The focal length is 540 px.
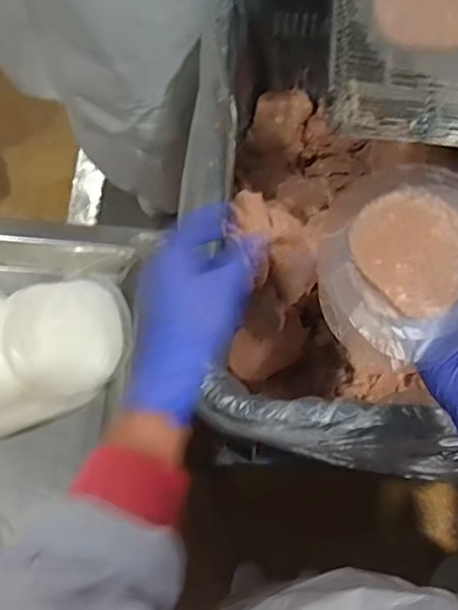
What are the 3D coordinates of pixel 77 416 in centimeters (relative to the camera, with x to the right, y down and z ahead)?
(-14.7, 11.0, 51.6)

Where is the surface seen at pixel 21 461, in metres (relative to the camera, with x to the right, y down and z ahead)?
(-0.193, 0.147, 0.489)

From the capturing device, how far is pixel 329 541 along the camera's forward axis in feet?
3.527

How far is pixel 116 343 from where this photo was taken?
1.712ft

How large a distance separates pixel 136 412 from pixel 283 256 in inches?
9.71

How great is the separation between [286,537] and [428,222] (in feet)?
2.993

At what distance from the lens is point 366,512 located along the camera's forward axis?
41.64 inches

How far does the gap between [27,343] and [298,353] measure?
0.913ft

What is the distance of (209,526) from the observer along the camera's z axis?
3.636ft

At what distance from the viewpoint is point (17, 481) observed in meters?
0.479

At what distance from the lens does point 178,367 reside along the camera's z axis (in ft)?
1.229

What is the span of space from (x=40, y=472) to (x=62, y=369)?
0.098 m

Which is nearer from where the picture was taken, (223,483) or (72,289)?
(72,289)

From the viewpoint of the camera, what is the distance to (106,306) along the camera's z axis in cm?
53.6

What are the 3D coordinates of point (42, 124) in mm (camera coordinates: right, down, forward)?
(-526, -496, 1632)

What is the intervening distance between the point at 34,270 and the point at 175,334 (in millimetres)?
285

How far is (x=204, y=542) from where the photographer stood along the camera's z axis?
110.1 centimetres

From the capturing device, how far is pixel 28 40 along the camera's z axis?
0.827 m

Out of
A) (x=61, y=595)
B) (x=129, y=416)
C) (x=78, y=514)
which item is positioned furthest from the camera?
(x=129, y=416)

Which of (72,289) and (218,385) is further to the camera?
(72,289)

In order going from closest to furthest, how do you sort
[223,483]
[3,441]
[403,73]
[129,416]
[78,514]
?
[78,514]
[129,416]
[403,73]
[3,441]
[223,483]

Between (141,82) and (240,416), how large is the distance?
1.731 feet

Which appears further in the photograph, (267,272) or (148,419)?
(267,272)
